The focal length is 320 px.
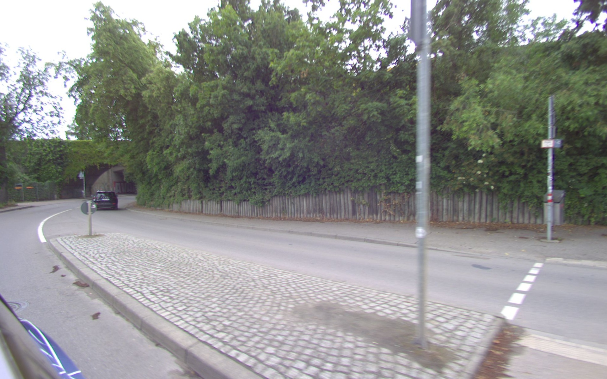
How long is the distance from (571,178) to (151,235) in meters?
13.2

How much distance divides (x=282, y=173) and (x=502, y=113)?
8.39 meters

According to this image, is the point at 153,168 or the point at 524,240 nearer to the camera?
the point at 524,240

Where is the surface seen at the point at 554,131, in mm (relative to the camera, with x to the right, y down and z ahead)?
(6491, -1394, 7993)

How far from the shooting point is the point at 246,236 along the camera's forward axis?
10288 millimetres

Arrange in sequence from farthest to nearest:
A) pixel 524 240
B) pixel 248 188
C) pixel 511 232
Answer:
pixel 248 188
pixel 511 232
pixel 524 240

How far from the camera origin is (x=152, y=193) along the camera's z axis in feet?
85.1

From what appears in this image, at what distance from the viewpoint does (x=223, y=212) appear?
17.1 meters

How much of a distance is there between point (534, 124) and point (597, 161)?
203cm

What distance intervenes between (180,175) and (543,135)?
1746cm

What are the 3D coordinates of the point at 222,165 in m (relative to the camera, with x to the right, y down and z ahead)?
(-4.10, -1.18, 16.91)

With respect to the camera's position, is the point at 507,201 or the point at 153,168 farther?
the point at 153,168

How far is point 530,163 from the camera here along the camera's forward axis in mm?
9725

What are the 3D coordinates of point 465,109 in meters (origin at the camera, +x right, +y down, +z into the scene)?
(5.12, -2.35, 9.66)

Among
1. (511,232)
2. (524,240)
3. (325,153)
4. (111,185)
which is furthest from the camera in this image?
(111,185)

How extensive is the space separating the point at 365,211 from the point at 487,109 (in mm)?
5413

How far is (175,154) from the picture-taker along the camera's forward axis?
18.8 m

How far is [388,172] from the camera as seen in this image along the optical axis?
11336 millimetres

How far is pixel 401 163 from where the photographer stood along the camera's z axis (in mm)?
11151

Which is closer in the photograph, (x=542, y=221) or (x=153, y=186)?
(x=542, y=221)

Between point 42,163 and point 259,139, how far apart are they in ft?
139

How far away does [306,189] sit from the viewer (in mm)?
13449

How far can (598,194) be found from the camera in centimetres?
907
